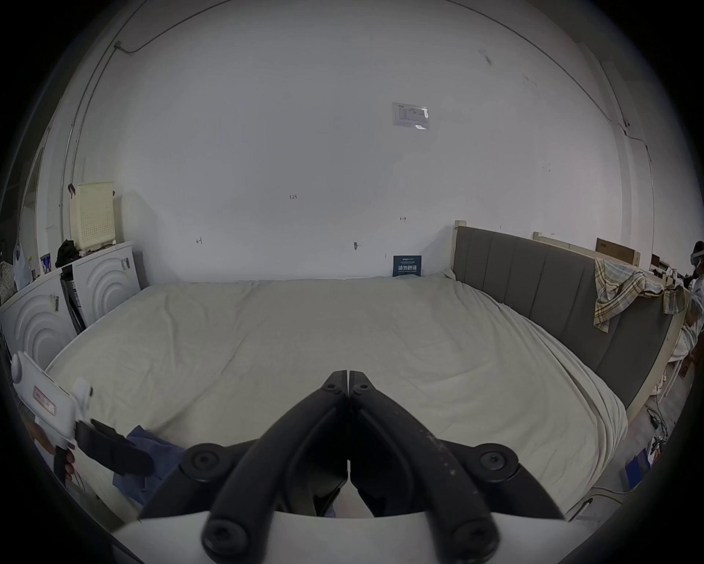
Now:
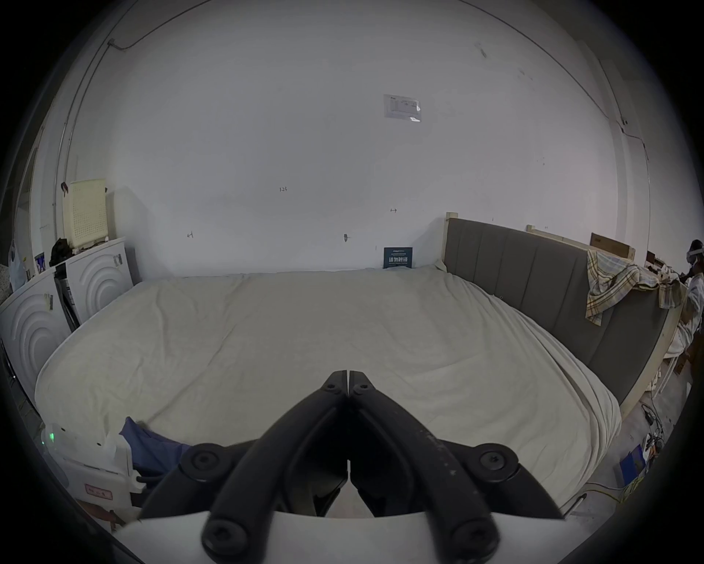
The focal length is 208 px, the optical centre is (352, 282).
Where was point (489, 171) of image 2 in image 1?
[496, 178]
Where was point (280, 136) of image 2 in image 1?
[290, 144]
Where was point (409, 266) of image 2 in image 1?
[418, 274]
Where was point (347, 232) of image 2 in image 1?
[356, 241]
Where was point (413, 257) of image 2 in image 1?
[422, 265]
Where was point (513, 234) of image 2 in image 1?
[522, 242]
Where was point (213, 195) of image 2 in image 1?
[223, 201]
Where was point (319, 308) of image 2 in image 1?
[332, 317]
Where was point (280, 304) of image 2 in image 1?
[291, 313]
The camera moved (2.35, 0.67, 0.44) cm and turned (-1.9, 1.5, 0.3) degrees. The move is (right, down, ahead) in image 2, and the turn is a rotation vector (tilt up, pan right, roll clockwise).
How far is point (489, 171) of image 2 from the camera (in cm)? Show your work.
In image 1: (496, 178)
Lens distortion: too large to triangulate
Depth: about 106.3 cm
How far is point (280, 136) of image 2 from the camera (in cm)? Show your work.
In image 1: (290, 144)
Lens distortion: too large to triangulate
Depth: about 90.6 cm
